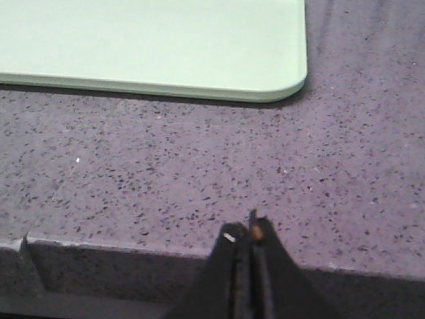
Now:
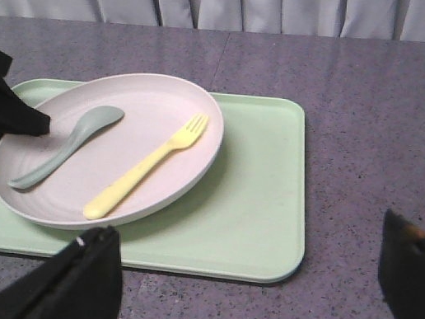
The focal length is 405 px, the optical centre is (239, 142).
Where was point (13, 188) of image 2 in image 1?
out of view
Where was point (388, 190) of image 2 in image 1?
[398, 47]
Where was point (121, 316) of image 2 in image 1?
[92, 127]
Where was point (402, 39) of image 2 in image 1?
out of view
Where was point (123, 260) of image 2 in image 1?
[98, 82]
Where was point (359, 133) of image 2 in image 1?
[364, 13]
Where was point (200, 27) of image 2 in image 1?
out of view
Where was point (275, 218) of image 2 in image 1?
[273, 62]
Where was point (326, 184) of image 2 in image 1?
[329, 43]
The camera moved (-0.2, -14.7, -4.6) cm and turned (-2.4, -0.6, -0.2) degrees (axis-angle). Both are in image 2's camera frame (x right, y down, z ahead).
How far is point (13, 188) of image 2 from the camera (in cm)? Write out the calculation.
Match in image 1: out of view, so can't triangulate
Estimated depth ≈ 37.7 cm
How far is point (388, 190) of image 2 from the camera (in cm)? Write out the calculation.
Match in image 1: (398, 47)
Lens distortion: small
Without the rotation = (398, 47) rotated by (2.4, 0.6, 0.2) degrees = (405, 29)
Shift in y = 29 − 190 = -161 px
Pixels from centre = 29 − 142 = -113 px
Depth = (focal length × move down − pixels from centre × move ahead) ÷ shift = (405 × (-14.7) − (-113) × (-4.6)) ÷ (-161) = (-5953.5 − 519.8) ÷ (-161) = -6473.3 ÷ (-161) = 40.2 cm
